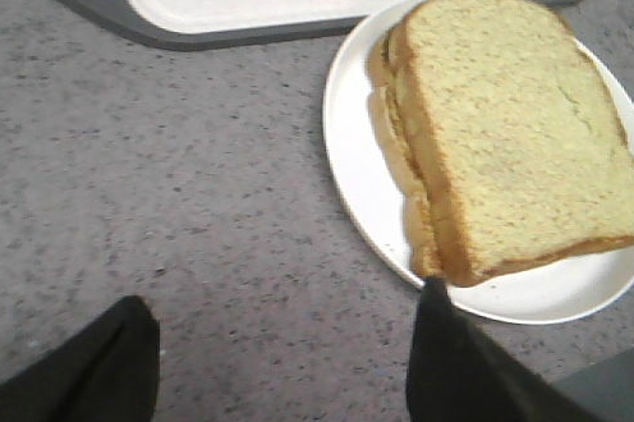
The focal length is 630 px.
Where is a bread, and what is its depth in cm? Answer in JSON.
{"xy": [519, 177], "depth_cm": 28.9}
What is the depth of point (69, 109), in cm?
27.7
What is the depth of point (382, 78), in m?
0.31
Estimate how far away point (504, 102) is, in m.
0.30
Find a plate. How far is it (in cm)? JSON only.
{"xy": [568, 289], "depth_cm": 30.3}
